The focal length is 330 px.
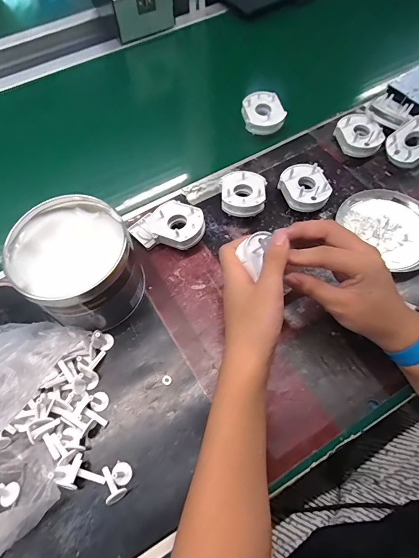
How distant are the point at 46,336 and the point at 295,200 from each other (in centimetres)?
35.0

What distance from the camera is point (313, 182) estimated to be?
475 mm

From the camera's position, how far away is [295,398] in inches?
14.43

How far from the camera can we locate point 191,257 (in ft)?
1.47

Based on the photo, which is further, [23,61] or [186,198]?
[23,61]

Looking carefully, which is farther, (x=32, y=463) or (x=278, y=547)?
(x=278, y=547)

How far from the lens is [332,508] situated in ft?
1.55

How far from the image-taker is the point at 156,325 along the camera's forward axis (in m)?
0.40

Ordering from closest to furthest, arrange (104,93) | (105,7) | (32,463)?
1. (32,463)
2. (105,7)
3. (104,93)

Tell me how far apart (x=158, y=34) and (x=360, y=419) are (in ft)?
2.61

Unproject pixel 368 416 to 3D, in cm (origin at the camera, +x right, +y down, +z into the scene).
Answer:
(16.8, 14.7, 36.0)

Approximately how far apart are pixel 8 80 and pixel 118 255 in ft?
2.53

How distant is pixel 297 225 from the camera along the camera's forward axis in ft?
1.14

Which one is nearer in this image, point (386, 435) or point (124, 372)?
point (124, 372)

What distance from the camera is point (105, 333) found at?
1.301ft

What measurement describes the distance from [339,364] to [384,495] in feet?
0.81

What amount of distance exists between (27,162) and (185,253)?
738 mm

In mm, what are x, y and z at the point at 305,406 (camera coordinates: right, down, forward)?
(103, 139, 363)

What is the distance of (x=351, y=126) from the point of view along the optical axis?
52.0cm

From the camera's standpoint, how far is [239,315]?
30.9 cm

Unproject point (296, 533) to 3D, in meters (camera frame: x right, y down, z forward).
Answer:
(0.118, 0.345, 0.451)

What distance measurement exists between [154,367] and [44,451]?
0.14 meters

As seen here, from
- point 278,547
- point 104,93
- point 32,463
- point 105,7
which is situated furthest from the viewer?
point 104,93
